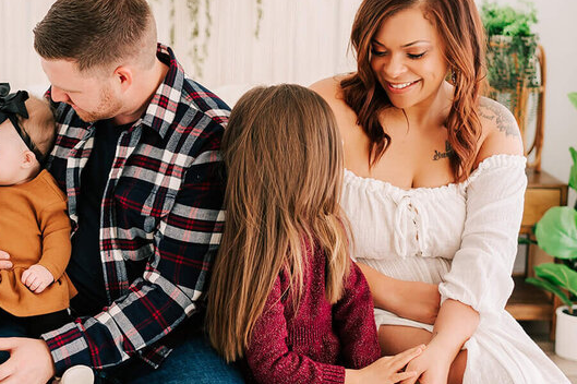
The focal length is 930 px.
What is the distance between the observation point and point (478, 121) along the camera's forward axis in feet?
6.17

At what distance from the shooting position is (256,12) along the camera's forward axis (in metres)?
3.47

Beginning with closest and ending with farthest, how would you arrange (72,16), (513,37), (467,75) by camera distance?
1. (72,16)
2. (467,75)
3. (513,37)

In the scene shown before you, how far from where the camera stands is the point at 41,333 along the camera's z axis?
5.35 ft

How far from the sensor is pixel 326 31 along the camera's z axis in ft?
11.5

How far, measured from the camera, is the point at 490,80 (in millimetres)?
3251

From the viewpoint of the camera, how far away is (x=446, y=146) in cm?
190

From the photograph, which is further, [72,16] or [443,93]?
[443,93]

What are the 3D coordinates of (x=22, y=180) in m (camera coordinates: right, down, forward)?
(-0.49, -0.02, 1.67)

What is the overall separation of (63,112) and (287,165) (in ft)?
1.61

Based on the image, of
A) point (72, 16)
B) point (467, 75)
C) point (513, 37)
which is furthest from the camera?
point (513, 37)

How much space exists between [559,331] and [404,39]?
162 centimetres

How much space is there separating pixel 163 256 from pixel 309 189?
0.28m

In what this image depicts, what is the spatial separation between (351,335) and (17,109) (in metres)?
0.72

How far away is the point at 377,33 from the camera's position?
6.03 ft

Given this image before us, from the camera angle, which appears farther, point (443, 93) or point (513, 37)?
point (513, 37)

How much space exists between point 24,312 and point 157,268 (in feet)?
0.83

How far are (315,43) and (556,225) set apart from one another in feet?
3.67

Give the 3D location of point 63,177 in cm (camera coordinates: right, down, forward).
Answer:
(-42, -3, 169)

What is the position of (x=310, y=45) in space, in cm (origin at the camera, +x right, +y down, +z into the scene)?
(7, -54, 351)

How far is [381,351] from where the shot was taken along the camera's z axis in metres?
1.73

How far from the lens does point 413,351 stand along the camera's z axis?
161 centimetres
